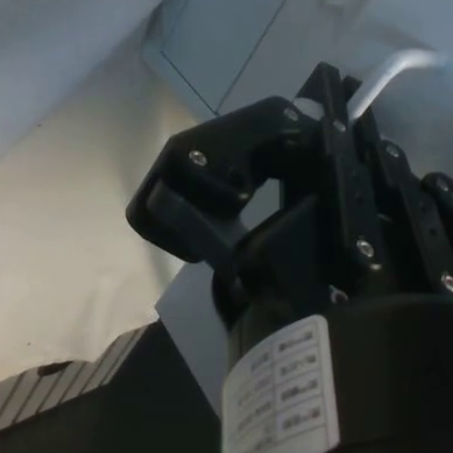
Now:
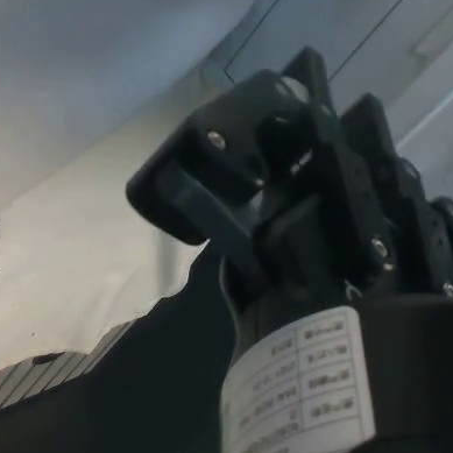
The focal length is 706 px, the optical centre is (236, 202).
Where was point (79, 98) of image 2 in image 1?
[2, 87]
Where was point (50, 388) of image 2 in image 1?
[67, 400]
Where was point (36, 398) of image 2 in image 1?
[54, 411]
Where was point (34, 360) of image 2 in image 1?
[39, 370]
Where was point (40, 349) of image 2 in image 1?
[41, 359]
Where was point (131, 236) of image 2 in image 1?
[111, 237]
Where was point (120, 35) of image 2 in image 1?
[32, 18]
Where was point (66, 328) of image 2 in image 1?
[65, 336]
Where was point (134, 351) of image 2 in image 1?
[150, 359]
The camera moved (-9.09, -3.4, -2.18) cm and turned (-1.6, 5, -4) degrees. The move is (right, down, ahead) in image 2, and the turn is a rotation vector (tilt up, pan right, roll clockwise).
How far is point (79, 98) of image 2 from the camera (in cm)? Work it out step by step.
Match in image 1: (2, 87)
Lens distortion: small
With the camera's turn undone = (2, 87) rotated by (1.6, -5, 4) degrees = (-60, 44)
Shift in x = -60 - 79 = -139 px
Pixels from centre = -60 - 236 = -296 px
Depth = (focal length × move right - pixels from centre × move ahead) / shift = (706 × (-9.09) - (-296) × (-2.18)) / (-139) = (-6417.54 - 645.28) / (-139) = -7062.82 / (-139) = 50.8 cm
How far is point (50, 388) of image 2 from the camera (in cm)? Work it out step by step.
Match in image 1: (67, 400)
Lens distortion: small
With the camera's turn undone = (67, 400) rotated by (1.6, -5, 4) degrees = (-11, 369)
Shift in x = -11 - 50 = -61 px
Pixels from centre = -11 - 236 = -247 px
Depth = (focal length × move right - pixels from centre × move ahead) / shift = (706 × (-9.09) - (-247) × (-2.18)) / (-61) = (-6417.54 - 538.46) / (-61) = -6956 / (-61) = 114.0 cm
